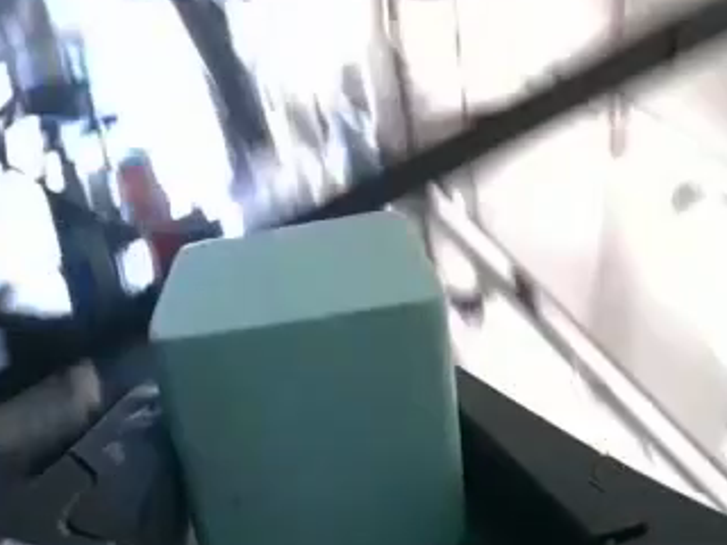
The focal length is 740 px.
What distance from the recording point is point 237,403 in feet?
0.253

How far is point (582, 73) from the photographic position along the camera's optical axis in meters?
0.569

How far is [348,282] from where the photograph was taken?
3.29 inches

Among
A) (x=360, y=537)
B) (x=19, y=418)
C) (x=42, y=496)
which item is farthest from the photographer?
(x=19, y=418)

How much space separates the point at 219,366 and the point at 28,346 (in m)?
0.415

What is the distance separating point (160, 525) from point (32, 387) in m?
0.434

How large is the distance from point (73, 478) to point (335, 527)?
3.0cm

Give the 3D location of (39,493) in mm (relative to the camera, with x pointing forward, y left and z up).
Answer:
(62, 29, -20)

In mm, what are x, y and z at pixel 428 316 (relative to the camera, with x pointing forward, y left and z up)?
(78, -6, -5)

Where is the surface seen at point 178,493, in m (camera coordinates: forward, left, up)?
(0.078, 0.020, -0.024)

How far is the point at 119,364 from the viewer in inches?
18.36

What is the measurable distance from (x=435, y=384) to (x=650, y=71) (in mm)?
559

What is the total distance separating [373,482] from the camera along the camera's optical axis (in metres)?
0.081

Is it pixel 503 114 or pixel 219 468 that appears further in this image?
pixel 503 114

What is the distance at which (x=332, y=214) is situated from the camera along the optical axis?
506 mm

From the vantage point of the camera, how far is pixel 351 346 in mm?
78

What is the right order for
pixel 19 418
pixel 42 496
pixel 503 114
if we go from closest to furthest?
pixel 42 496 → pixel 19 418 → pixel 503 114

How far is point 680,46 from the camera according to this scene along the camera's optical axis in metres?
0.576

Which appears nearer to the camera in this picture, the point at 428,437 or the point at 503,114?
the point at 428,437

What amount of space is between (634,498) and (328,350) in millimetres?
31

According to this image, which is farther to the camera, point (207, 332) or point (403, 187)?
point (403, 187)

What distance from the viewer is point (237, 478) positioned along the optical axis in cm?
7.9
